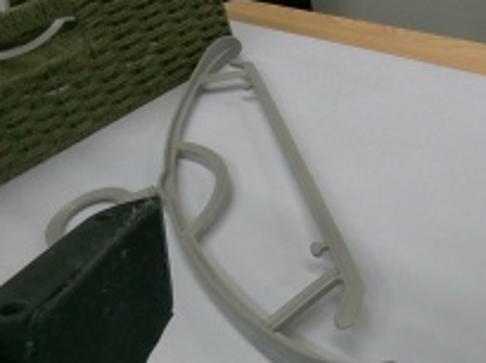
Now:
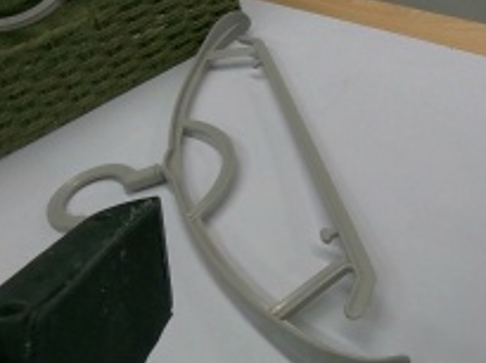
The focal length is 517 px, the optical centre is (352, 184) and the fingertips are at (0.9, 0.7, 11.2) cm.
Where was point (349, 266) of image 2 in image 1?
[339, 278]
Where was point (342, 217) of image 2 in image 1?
[332, 231]
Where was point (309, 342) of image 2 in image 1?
[300, 352]
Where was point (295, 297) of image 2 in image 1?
[287, 310]
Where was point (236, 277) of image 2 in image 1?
[229, 292]
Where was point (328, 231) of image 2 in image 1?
[318, 245]
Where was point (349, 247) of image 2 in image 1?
[339, 260]
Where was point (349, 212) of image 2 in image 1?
[339, 226]
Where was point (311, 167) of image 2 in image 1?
[302, 184]
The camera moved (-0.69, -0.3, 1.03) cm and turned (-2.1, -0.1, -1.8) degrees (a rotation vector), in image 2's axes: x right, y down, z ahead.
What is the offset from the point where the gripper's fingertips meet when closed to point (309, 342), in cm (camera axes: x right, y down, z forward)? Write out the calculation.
Same point in image 1: (300, 352)
Lens distortion: small
Corrected for the turn = (300, 352) rotated by (2.1, 0.1, 1.8) degrees = (297, 330)
Disparity in x = 297 - 309 = -12 px
Pixels from centre = 297 - 352 = -55 px
Depth = (focal length * move right - pixels from centre * move ahead) / disparity = (517 * (-0.69) - (-55) * 1.03) / (-12) = (-356.73 - (-56.65)) / (-12) = -300.08 / (-12) = 25.0 cm
Right of the camera = (x - centre x) * depth / focal length = (309 - 352) * 25.0 / 517 = -2.1 cm
Down from the camera = (y - centre y) * depth / focal length = (342 - 184) * 25.0 / 517 = 7.6 cm
Offset = (right, down, depth) - fingertips = (-2.1, 7.6, 25.0) - (0.9, 0.7, 11.2) = (-3.0, 6.9, 13.8) cm
Would closing now pinch that exact spot? no
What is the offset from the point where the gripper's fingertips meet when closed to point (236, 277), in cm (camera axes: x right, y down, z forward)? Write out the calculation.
Same point in image 1: (229, 292)
Lens distortion: small
Corrected for the turn = (229, 292) rotated by (2.1, 0.1, 1.8) degrees = (228, 268)
Disparity in y = 268 - 277 = -9 px, too small to triangulate
Depth ~ 28.6 cm
Right of the camera = (x - centre x) * depth / focal length = (236 - 352) * 28.6 / 517 = -6.4 cm
Down from the camera = (y - centre y) * depth / focal length = (277 - 184) * 28.6 / 517 = 5.1 cm
Offset = (right, down, depth) - fingertips = (-6.4, 5.1, 28.6) - (0.9, 0.7, 11.2) = (-7.3, 4.4, 17.4) cm
Would closing now pinch that exact spot? no
